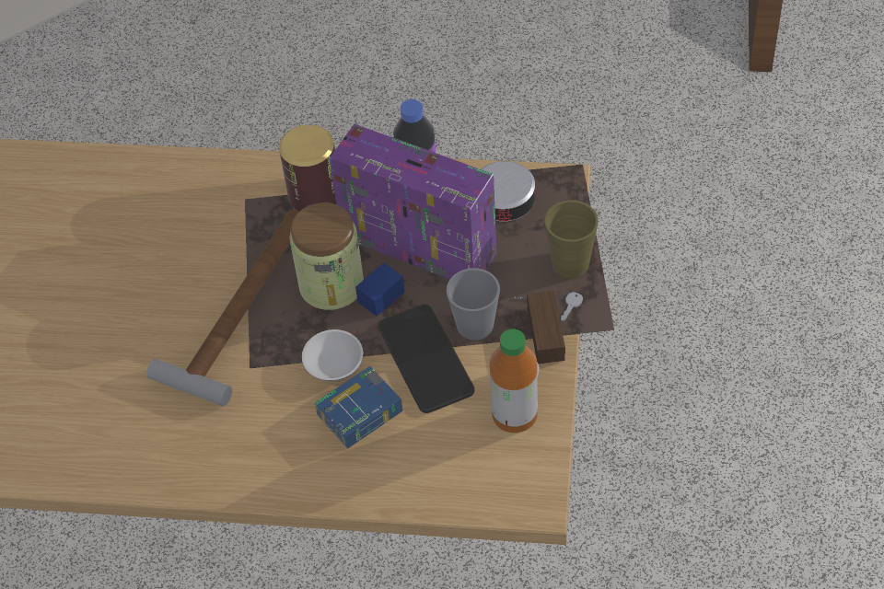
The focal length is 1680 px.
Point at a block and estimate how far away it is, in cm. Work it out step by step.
Position in the image: (545, 327)
Edges: (539, 292), (552, 362)
Apparent span = √((552 − 539)² + (362 − 292)²) = 71 px
Actual span ≈ 9.6 cm
Depth = focal length × actual span ÷ apparent span = 1680 × 9.6 ÷ 71 = 227.2 cm
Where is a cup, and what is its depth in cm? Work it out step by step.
Position in the image: (571, 236)
Edges: (571, 200), (571, 278)
Apparent span = 278 − 200 = 78 px
Actual span ≈ 10.4 cm
Depth = focal length × actual span ÷ apparent span = 1680 × 10.4 ÷ 78 = 224.0 cm
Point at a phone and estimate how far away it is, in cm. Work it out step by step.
Position in the image: (425, 358)
Edges: (399, 371), (450, 345)
Apparent span = √((450 − 399)² + (371 − 345)²) = 57 px
Actual span ≈ 7.4 cm
Depth = focal length × actual span ÷ apparent span = 1680 × 7.4 ÷ 57 = 218.1 cm
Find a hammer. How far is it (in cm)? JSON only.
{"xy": [224, 327], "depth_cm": 216.9}
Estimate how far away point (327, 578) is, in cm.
289.8
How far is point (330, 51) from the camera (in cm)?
365.8
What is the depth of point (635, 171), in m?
3.410
